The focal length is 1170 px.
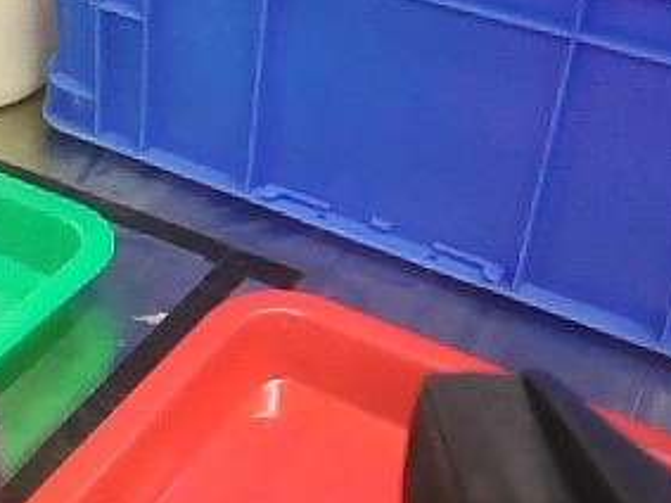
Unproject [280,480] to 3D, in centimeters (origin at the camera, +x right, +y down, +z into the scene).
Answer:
(-2.1, 8.4, 44.3)

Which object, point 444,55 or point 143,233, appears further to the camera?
point 143,233

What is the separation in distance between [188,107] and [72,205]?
0.303 feet

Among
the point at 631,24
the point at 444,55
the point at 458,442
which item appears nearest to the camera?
the point at 458,442

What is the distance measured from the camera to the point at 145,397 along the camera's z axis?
429 mm

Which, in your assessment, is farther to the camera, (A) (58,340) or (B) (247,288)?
(B) (247,288)

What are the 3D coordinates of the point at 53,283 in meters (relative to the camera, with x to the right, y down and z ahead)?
(-0.116, 0.014, 0.478)

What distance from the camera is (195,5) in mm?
551

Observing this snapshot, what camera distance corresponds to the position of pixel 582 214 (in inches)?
20.47

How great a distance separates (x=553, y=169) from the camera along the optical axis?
0.514 metres

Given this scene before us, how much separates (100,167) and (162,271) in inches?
3.73

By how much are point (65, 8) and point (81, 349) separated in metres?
0.195

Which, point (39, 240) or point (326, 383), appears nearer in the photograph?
point (326, 383)

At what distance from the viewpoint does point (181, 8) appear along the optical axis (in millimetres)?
555

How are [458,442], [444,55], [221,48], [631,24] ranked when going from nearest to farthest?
[458,442], [631,24], [444,55], [221,48]

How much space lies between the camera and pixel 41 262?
52.3 cm

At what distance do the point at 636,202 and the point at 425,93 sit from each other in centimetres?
9.9

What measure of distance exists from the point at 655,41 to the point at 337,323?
0.543 feet

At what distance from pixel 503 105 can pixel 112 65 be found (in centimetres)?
20.5

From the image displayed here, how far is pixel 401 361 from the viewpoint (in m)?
0.466

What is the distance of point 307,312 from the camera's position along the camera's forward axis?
1.570 feet

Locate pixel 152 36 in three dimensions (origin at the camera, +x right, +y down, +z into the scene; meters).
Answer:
(-0.090, -0.106, 0.571)

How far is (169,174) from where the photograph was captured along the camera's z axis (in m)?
0.611
